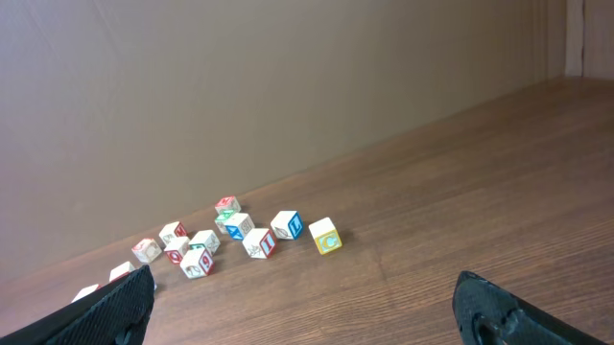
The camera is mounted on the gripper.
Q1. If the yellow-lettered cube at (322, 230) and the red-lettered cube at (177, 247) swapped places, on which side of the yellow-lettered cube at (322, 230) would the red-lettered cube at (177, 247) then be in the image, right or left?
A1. Right.

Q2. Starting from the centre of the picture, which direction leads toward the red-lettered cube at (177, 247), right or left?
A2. Left.

